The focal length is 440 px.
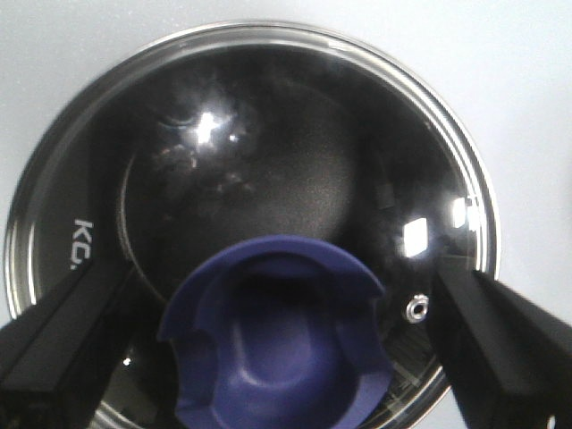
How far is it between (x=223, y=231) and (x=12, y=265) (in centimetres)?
10.7

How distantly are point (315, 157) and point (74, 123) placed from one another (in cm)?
12.1

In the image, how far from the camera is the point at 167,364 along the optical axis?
16.2cm

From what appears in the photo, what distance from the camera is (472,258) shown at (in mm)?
164

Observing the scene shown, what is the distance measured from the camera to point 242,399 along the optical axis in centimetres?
11.4

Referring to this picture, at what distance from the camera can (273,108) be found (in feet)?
0.72

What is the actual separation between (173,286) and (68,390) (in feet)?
0.54

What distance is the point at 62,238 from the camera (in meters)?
0.15

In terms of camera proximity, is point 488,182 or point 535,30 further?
point 535,30

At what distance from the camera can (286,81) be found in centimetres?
21.0

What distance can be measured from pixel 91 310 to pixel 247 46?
92 millimetres

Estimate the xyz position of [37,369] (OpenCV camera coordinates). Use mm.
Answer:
(-40, 28, 71)

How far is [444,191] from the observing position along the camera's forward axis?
0.17 m

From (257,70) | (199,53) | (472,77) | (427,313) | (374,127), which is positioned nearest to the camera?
(427,313)

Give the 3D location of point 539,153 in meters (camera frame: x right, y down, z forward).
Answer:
(0.142, -0.023, 0.249)

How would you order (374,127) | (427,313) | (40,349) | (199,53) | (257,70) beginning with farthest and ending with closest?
(374,127) → (257,70) → (199,53) → (427,313) → (40,349)

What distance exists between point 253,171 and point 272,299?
0.12 metres

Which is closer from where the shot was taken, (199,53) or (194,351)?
(194,351)

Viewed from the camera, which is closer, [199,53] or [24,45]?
[199,53]

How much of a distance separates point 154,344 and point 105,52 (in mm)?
135

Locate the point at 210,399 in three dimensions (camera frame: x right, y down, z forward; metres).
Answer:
(-0.019, 0.051, 0.110)

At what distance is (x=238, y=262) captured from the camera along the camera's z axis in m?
0.11

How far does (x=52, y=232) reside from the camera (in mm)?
147
